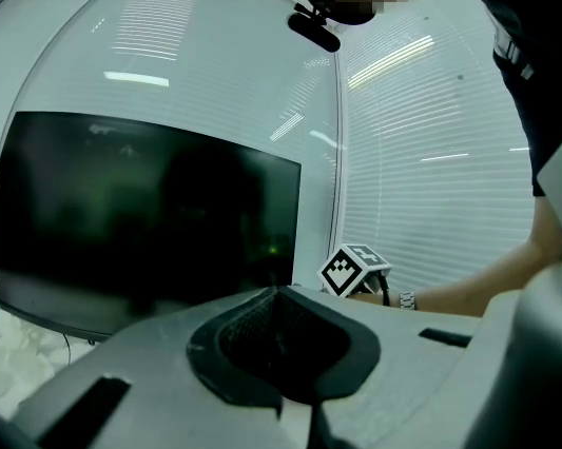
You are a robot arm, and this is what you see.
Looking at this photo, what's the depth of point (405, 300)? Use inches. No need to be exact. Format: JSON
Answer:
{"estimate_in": 7}
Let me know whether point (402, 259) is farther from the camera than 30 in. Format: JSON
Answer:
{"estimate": false}
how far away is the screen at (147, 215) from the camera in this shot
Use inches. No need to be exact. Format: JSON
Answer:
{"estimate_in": 8}
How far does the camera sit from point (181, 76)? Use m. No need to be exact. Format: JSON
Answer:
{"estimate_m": 0.31}
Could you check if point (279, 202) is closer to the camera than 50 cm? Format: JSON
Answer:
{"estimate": true}
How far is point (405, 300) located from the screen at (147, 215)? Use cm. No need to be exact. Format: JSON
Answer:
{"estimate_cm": 38}
